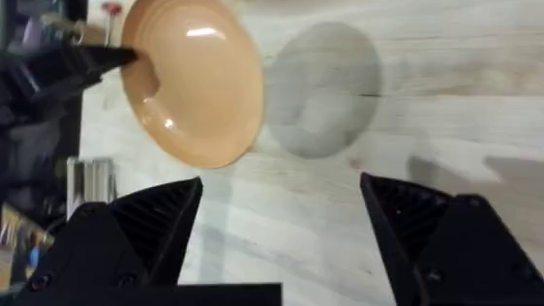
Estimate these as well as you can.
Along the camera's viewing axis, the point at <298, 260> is 19.3 inches out.
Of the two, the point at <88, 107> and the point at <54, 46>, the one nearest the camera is the point at <54, 46>.
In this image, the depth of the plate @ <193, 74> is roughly 13.7 inches.
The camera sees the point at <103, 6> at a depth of 33.0 inches.
